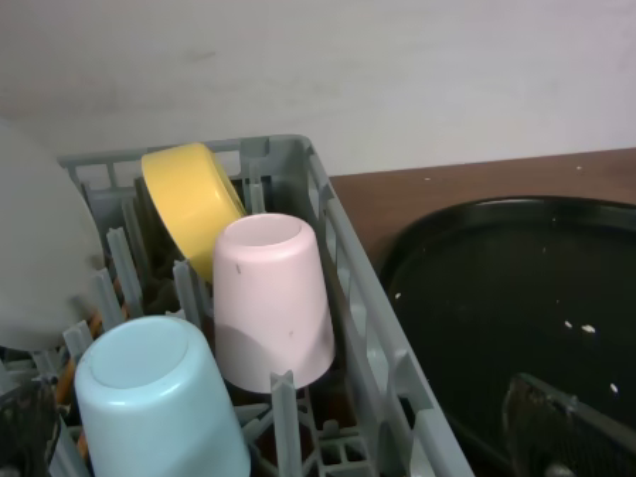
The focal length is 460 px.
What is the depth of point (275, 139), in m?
0.469
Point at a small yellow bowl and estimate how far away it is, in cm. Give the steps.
Pixel: (190, 188)
Edges: (166, 224), (233, 188)
Apparent size = √((233 - 166)² + (224 - 188)²) = 76 px
Actual size ≈ 5.6 cm
Depth = focal length × actual size / apparent size = 460 × 5.6 / 76 = 33.9 cm
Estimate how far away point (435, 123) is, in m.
0.607
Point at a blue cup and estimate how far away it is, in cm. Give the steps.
Pixel: (159, 416)
Edges: (85, 429), (227, 395)
Apparent size = √((227 - 85)² + (429 - 395)²) = 146 px
Actual size ≈ 6.0 cm
Depth = focal length × actual size / apparent size = 460 × 6.0 / 146 = 18.9 cm
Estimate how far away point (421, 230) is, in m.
0.457
